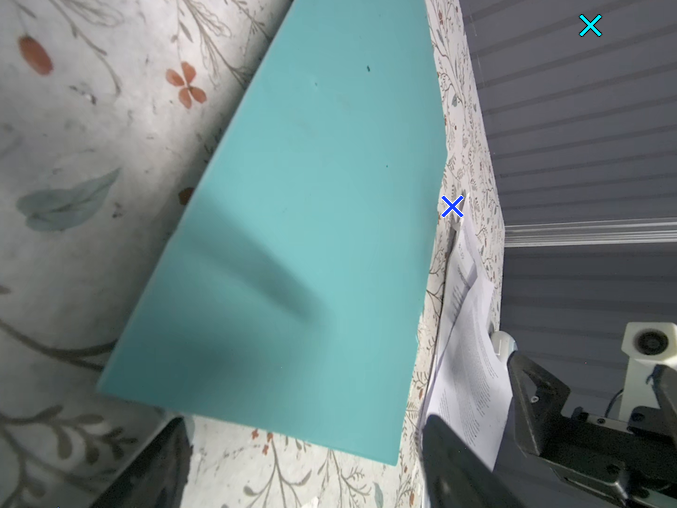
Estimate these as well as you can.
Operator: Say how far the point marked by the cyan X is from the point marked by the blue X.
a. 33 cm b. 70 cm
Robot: a
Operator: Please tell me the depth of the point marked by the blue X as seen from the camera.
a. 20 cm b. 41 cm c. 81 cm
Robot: b
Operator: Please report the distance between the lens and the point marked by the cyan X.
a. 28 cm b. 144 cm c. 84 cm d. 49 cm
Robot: d
